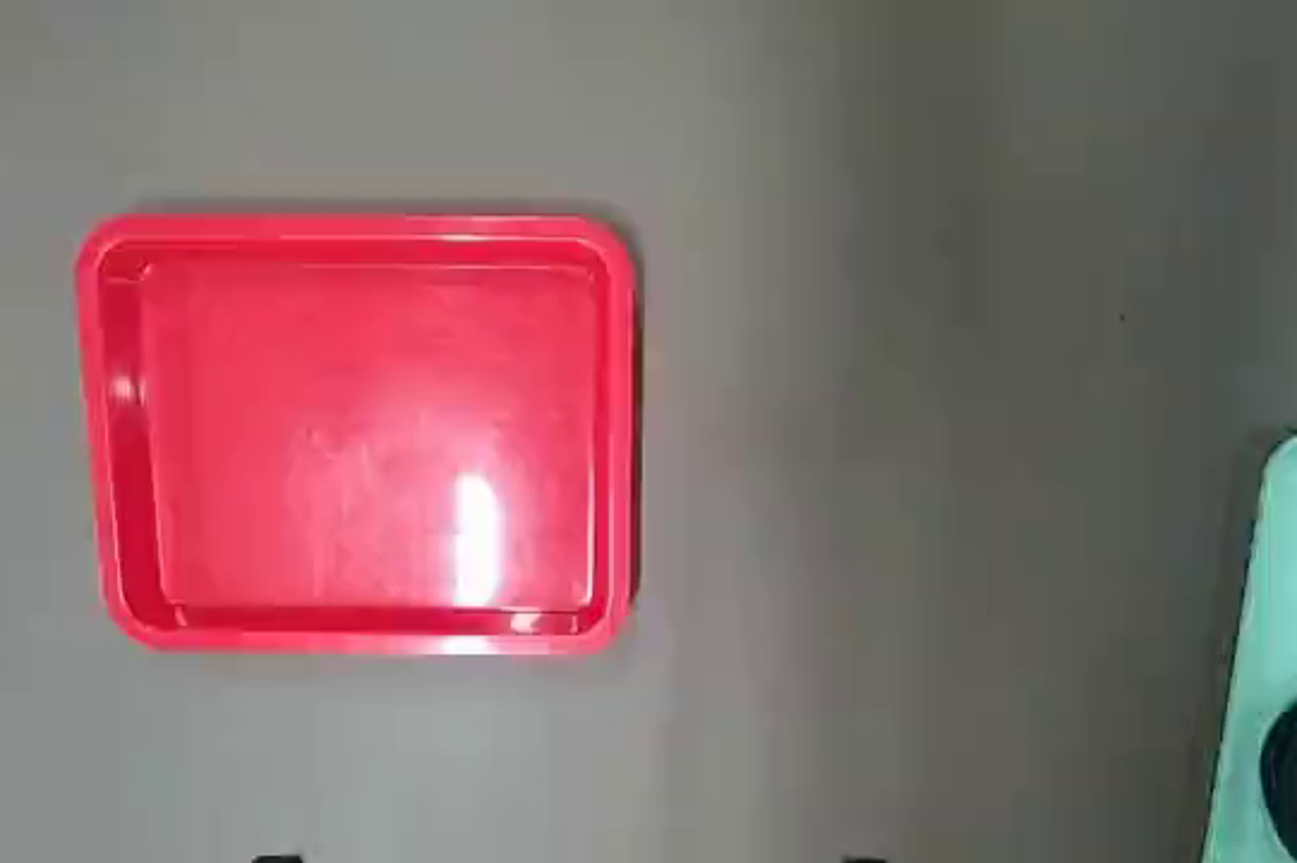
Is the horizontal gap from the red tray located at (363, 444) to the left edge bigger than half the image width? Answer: no
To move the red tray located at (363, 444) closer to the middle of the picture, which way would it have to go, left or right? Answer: right
